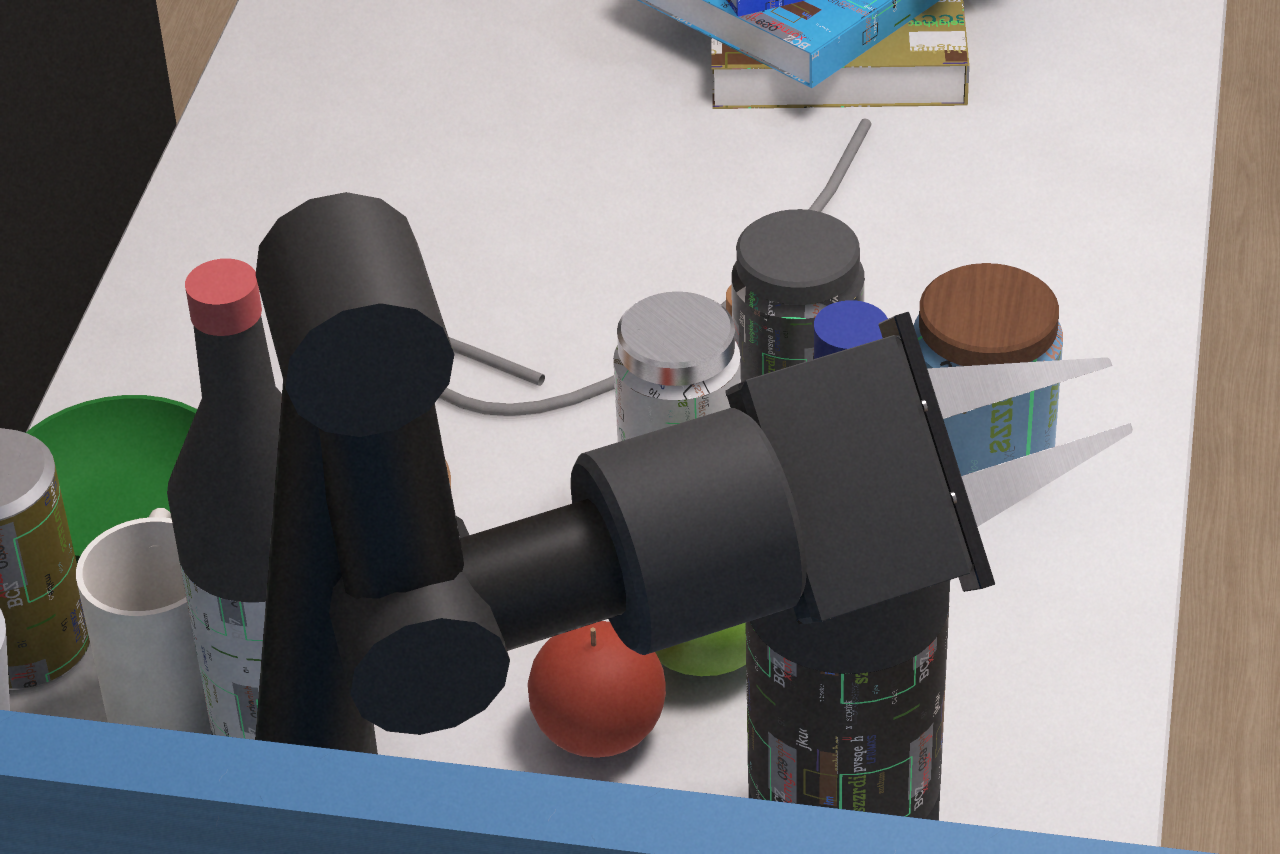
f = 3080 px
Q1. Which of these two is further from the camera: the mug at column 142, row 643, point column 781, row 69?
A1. point column 781, row 69

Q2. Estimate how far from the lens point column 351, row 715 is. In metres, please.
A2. approximately 1.09 m

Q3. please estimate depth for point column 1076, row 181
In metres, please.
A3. approximately 1.80 m

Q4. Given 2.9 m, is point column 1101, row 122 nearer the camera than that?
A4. yes

